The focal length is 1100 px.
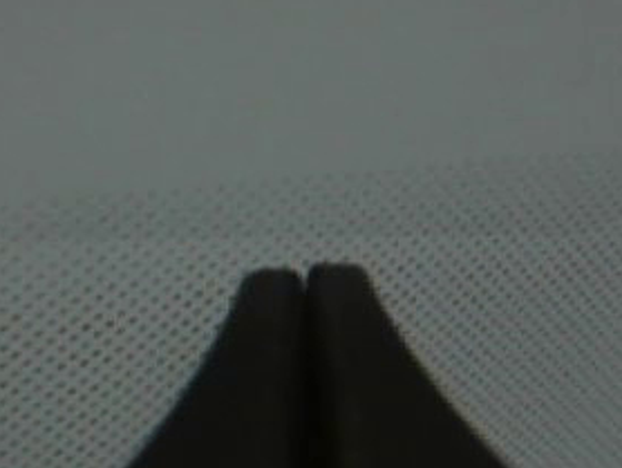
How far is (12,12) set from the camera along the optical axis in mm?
114

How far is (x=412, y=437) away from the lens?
0.279 feet

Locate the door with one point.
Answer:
[600,81]

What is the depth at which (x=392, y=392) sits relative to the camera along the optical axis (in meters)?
0.092

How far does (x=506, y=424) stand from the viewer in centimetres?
16.8

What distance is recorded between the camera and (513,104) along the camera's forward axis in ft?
0.449

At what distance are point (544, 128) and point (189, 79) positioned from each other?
0.047 m

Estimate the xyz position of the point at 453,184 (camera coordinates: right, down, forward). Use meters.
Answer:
(0.018, -0.006, 0.141)

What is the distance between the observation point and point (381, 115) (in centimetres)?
13.2

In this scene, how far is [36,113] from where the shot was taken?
0.121m

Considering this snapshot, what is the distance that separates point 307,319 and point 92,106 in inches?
1.41

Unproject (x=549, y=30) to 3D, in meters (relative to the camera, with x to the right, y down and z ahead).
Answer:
(0.029, -0.025, 0.132)

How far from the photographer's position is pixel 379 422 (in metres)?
0.088
